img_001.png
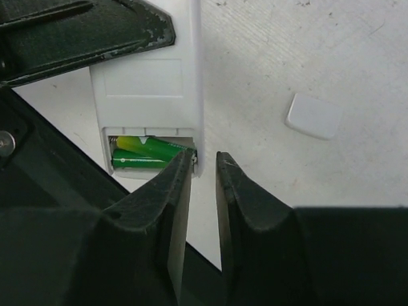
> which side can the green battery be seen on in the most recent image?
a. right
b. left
b
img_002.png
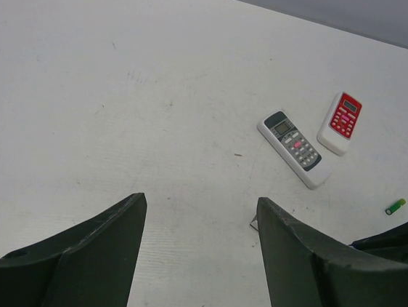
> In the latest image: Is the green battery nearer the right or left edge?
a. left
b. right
b
